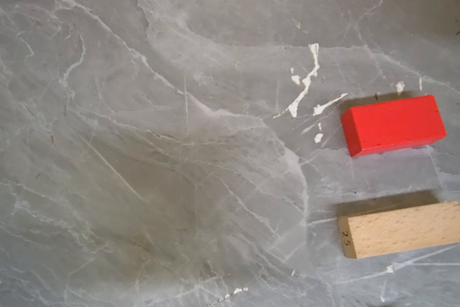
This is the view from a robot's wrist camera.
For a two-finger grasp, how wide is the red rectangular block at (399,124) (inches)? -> About 1.2 in.
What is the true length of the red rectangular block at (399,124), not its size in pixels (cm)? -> About 6.3 cm.
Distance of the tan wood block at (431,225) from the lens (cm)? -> About 16.9 cm.
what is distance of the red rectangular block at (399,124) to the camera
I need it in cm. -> About 18.2 cm.
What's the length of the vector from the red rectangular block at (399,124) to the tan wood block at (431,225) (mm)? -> About 64 mm.
